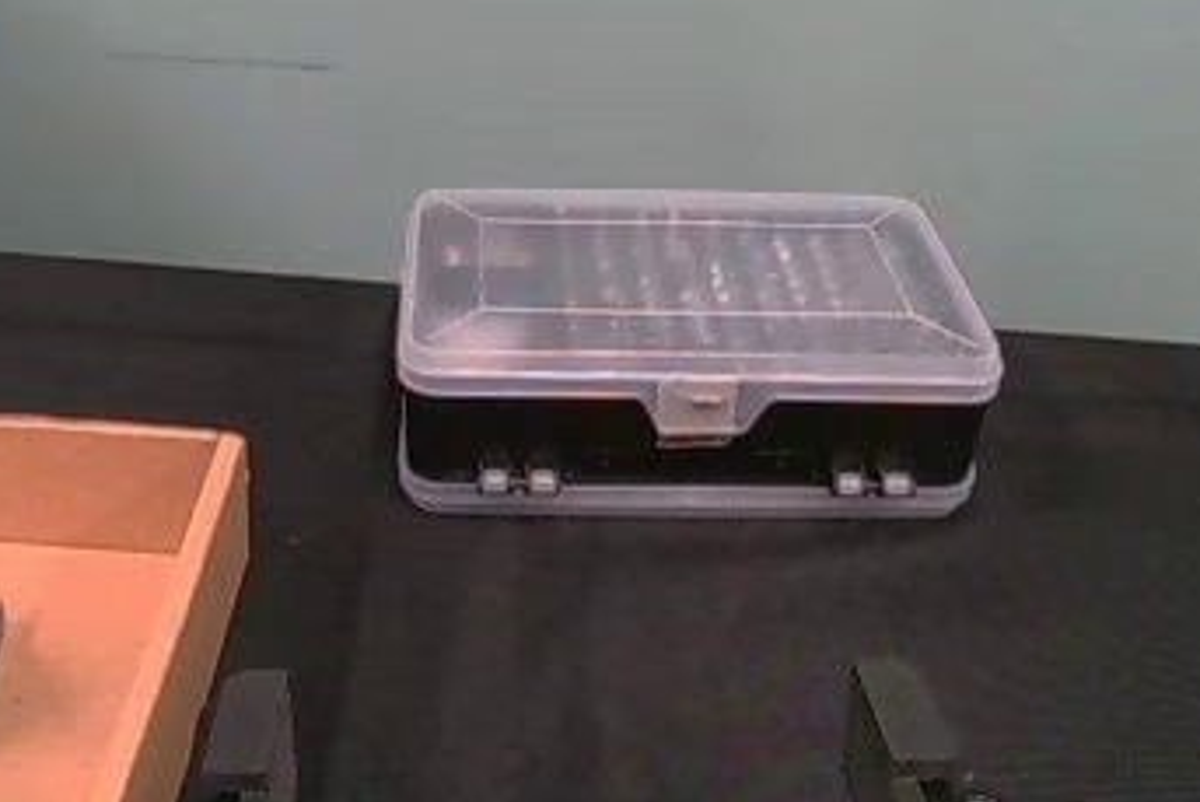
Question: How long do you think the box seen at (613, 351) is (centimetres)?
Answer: 15.5 centimeters.

